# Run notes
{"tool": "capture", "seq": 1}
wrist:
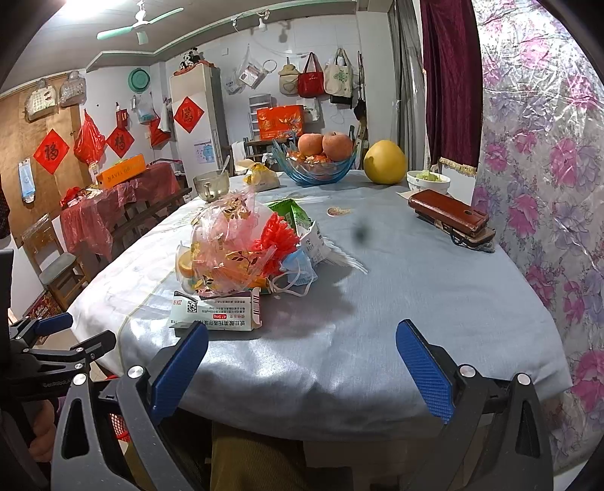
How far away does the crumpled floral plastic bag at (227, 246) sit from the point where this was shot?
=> 20.6 cm.
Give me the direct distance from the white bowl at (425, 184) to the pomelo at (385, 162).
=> 15.1 cm.
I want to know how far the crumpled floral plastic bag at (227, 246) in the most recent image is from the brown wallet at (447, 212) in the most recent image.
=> 35.6 cm.
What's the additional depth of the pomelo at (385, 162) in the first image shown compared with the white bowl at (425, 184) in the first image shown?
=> 10.9 cm.
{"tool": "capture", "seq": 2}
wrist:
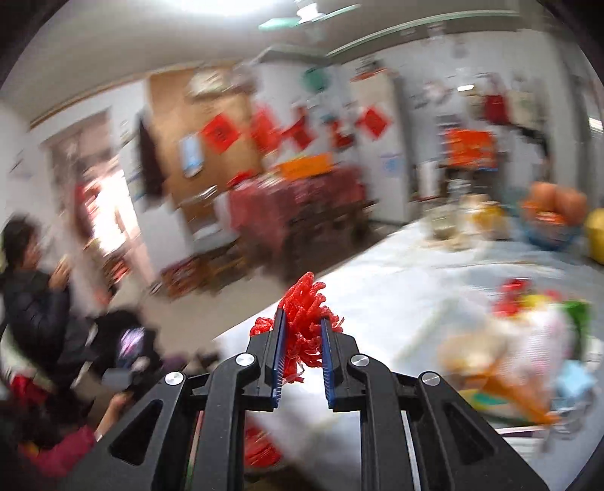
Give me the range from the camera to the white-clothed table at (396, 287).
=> 34.2 cm.
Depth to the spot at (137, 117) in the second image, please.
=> 138.7 cm.
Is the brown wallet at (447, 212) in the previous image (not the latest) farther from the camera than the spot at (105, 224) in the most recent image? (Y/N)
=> N.
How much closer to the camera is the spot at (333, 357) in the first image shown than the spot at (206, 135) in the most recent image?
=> 166.6 cm.
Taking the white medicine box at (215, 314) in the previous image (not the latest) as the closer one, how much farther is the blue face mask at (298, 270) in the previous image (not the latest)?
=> 4.6 cm.
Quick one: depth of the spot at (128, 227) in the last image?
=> 177.4 cm.
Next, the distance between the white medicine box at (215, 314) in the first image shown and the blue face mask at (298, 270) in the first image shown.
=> 10.3 cm.
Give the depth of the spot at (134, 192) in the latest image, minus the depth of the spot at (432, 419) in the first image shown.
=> 145.8 cm.
